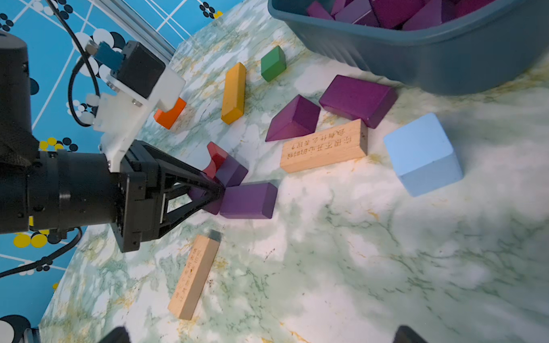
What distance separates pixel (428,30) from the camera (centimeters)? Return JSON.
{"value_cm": 14.5}
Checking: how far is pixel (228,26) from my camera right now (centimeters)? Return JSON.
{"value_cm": 52.4}
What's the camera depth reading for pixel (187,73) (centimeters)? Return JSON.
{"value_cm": 56.2}
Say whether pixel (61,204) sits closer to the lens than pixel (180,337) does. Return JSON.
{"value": true}
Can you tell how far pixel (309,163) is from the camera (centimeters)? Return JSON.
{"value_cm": 23.3}
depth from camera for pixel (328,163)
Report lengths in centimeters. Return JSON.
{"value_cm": 22.6}
